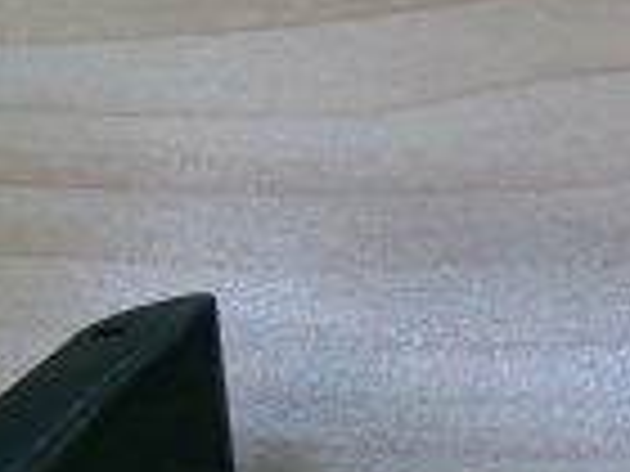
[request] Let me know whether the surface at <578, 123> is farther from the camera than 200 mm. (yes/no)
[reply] No.
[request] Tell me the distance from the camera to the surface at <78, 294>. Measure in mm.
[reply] The camera is 121 mm from the surface at <78, 294>.
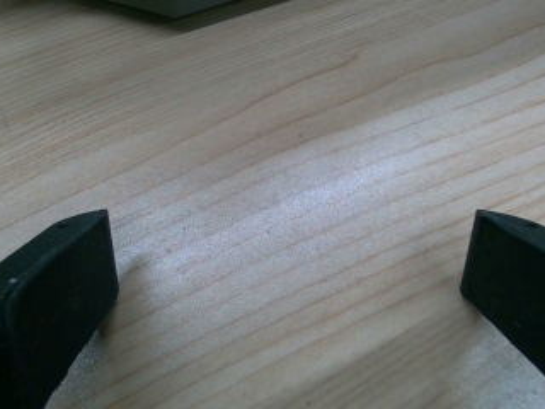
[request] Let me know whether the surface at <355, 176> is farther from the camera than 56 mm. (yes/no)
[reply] Yes.
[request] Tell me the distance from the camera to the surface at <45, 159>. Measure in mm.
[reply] The camera is 113 mm from the surface at <45, 159>.
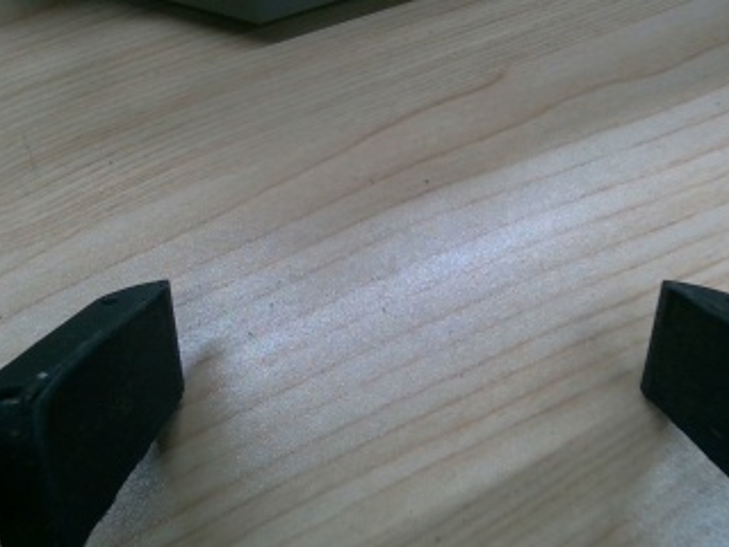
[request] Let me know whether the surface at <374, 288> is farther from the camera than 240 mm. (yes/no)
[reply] No.
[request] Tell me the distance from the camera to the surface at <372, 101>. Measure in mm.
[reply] The camera is 132 mm from the surface at <372, 101>.
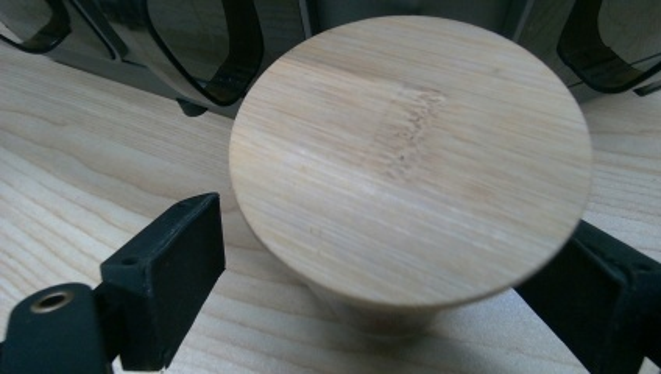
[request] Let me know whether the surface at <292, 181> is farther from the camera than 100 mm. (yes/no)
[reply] No.
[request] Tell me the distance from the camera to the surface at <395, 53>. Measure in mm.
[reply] The camera is 75 mm from the surface at <395, 53>.
